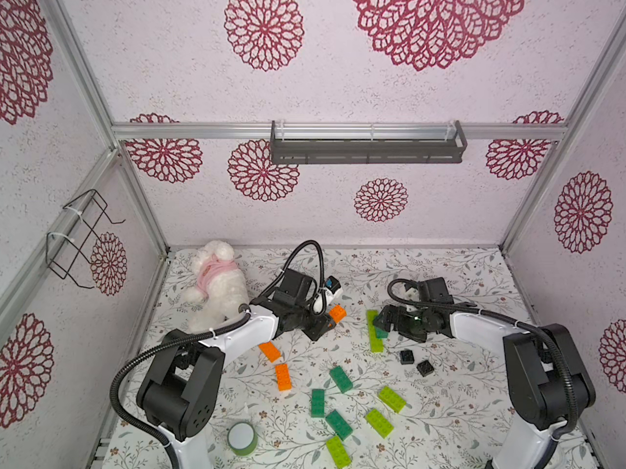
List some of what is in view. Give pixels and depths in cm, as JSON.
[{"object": "black small lego", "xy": [425, 368], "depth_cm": 94.1}, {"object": "lime lego brick", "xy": [381, 423], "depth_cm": 84.6}, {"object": "lime lego brick", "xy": [389, 397], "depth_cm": 89.1}, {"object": "orange lego brick", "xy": [285, 383], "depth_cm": 91.5}, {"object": "black wire basket", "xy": [60, 252], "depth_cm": 73.6}, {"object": "green tape roll", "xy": [242, 436], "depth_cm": 80.4}]
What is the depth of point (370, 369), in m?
0.960
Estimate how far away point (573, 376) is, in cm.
51.1
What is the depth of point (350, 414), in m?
0.883
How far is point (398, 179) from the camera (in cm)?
109.1
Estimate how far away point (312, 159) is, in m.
0.903
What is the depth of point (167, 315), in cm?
106.9
